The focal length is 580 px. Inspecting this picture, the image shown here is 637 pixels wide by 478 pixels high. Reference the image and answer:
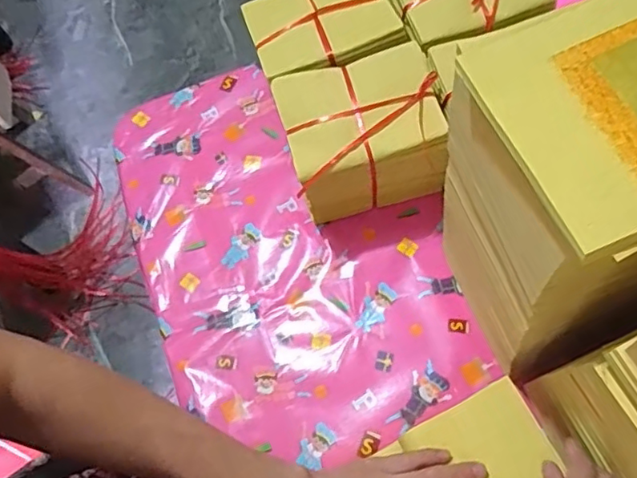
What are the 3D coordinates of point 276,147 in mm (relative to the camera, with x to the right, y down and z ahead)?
(-52, -114, 733)

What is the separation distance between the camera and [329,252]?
0.676 metres

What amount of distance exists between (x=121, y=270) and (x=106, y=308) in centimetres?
10.0

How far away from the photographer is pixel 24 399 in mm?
350

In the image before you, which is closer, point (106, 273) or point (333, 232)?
point (333, 232)

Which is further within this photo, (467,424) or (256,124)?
(256,124)

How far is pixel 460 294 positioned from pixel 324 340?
160 millimetres

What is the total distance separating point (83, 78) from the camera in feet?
5.778

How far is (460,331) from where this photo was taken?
62.2cm

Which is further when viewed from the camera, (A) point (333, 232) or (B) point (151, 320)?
(B) point (151, 320)

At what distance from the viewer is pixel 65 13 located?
188.5cm

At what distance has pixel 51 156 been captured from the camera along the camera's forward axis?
1724 mm

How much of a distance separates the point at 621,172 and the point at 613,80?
0.218 feet

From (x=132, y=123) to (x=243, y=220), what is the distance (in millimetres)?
212

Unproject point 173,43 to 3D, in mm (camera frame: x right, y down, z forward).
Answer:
(-438, -592, 1793)

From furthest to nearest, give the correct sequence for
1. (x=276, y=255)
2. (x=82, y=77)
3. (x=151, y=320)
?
(x=82, y=77)
(x=151, y=320)
(x=276, y=255)

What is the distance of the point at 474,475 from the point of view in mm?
465

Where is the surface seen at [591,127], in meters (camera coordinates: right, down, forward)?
(0.161, -0.066, 0.334)

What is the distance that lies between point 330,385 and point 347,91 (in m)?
0.308

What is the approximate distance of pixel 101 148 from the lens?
1679 millimetres

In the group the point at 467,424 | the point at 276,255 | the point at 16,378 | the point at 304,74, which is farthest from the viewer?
the point at 276,255

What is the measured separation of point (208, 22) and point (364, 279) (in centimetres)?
138.2

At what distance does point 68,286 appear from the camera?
1.485 meters
